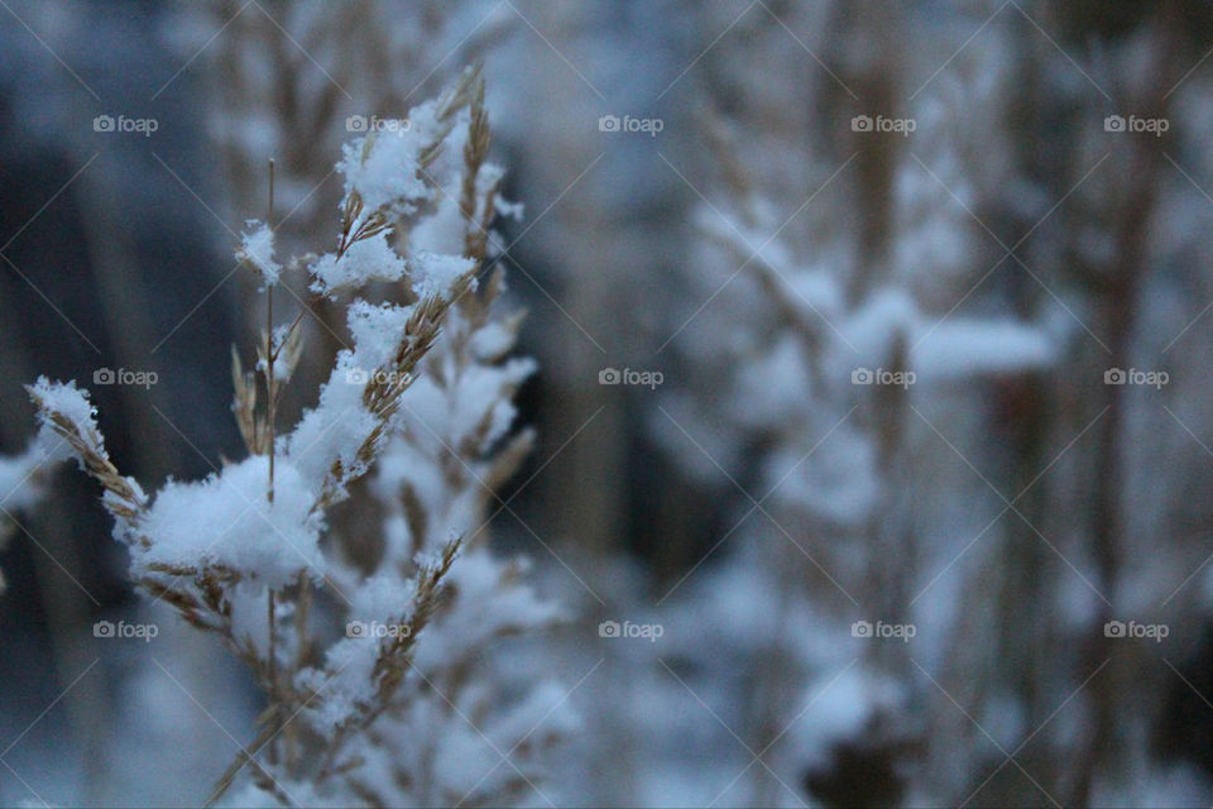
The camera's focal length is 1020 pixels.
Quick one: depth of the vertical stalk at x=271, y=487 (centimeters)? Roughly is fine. 15 centimeters
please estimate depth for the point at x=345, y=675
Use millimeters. 151 millimeters
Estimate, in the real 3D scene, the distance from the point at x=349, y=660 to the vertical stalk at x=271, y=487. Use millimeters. 29 millimeters
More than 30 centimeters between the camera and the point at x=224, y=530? No
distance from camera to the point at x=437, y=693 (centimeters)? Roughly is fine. 19 centimeters
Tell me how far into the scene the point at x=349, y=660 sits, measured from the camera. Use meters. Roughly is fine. 0.15 meters
